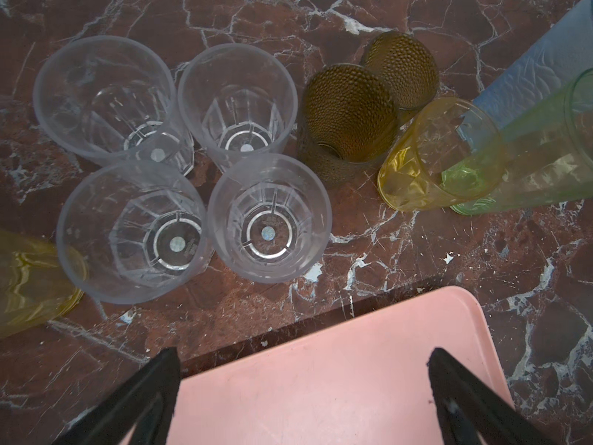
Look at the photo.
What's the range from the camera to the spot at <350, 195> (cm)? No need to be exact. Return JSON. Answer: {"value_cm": 28}
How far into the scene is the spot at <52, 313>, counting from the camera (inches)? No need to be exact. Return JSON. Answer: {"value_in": 8}
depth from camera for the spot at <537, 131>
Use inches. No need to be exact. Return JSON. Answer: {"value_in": 7}
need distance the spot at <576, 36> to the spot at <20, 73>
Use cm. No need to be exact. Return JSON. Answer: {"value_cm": 49}
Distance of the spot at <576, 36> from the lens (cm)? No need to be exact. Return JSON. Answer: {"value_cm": 19}
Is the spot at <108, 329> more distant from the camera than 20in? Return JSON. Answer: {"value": false}
